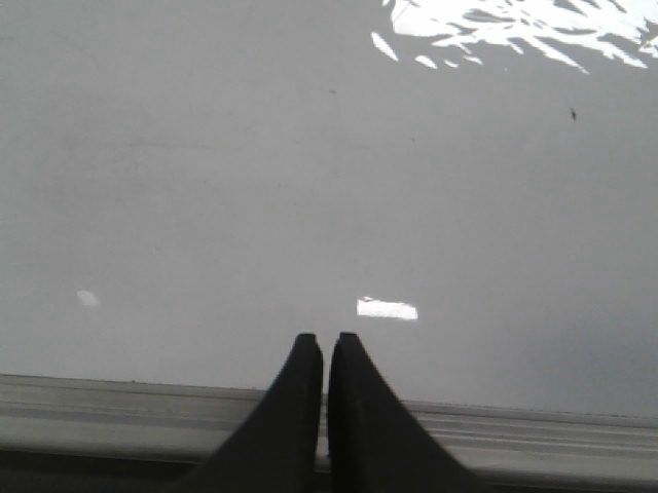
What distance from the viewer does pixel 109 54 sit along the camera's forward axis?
16.5 cm

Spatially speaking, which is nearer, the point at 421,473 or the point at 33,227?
the point at 421,473

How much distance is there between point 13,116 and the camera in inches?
6.41

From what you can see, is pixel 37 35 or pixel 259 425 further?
pixel 37 35

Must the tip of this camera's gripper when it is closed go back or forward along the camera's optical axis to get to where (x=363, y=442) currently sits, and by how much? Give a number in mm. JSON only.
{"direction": "back", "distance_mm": 44}

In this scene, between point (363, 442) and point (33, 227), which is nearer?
point (363, 442)

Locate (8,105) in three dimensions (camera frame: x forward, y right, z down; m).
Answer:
(0.163, -0.102, -0.038)

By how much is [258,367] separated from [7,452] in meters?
0.075

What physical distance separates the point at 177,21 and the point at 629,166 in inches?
6.03

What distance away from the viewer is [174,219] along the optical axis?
0.529 feet

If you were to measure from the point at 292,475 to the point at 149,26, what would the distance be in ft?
0.492

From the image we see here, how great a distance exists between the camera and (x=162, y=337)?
15.9 cm

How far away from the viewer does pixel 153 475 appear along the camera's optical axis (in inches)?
5.86

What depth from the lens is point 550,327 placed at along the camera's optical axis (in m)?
0.160

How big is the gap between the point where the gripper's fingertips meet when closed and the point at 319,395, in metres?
0.028

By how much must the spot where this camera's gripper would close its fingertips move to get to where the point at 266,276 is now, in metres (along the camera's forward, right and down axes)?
(0.044, -0.019, -0.017)

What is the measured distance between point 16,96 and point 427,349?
0.153m

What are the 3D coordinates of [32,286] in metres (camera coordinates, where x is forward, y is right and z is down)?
(0.159, -0.092, 0.019)

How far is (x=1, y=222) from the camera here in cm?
16.0

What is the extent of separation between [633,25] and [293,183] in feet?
0.409

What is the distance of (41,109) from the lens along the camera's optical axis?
16.3 centimetres

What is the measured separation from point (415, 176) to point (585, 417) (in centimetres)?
9.2

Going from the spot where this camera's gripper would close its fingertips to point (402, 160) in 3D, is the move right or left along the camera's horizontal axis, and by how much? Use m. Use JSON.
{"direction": "right", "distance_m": 0.024}

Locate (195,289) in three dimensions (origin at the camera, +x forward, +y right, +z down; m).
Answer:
(0.160, -0.042, 0.020)

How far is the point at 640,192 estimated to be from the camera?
0.536 ft
